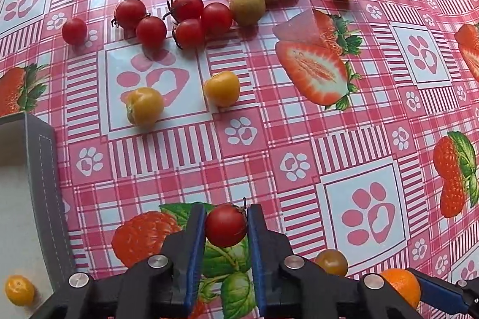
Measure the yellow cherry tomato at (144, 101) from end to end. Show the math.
True span ≈ 2.3 cm
Edge pixels: (144, 87), (144, 126)
Apparent span = 126 − 87 = 39 px
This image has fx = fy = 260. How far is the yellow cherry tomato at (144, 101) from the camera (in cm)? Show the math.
Depth = focal length × true span ÷ apparent span = 260 × 2.3 ÷ 39 = 15.3 cm
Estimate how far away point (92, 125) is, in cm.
15.4
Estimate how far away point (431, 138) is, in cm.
17.8
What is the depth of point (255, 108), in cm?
16.6
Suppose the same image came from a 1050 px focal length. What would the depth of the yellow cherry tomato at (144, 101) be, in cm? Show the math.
Depth = focal length × true span ÷ apparent span = 1050 × 2.3 ÷ 39 = 61.9 cm
